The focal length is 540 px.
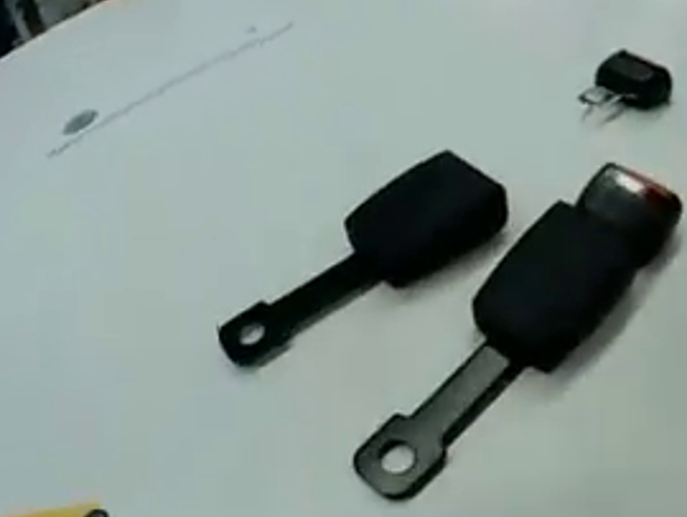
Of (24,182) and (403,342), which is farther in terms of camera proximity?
(24,182)

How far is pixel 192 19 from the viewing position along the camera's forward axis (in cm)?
59.6

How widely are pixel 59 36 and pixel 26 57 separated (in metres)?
0.06

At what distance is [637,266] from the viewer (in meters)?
0.23

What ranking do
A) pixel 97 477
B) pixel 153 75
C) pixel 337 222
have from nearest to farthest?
pixel 97 477 < pixel 337 222 < pixel 153 75

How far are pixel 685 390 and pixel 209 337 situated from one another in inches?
8.47

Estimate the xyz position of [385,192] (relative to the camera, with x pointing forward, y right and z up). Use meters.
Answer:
(0.265, 0.021, 0.033)

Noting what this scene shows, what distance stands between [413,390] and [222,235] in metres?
0.14

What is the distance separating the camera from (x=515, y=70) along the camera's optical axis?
0.39m

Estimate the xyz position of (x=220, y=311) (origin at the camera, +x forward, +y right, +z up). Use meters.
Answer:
(0.258, -0.060, -0.026)

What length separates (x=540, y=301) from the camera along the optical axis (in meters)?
0.21

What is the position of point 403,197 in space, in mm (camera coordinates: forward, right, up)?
(259, 29, 30)

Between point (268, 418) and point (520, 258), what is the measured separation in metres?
0.13

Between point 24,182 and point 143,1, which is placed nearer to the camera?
point 24,182

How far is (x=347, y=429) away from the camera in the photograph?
0.675 feet

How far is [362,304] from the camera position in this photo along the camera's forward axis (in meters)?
0.25

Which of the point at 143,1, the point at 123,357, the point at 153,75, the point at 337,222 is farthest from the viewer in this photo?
the point at 143,1

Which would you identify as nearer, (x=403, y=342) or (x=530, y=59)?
(x=403, y=342)

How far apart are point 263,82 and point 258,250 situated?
20.1 cm

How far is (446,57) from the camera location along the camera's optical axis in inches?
16.46

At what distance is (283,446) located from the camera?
0.20 m

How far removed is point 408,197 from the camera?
25.9cm

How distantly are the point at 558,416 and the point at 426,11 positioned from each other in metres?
0.44
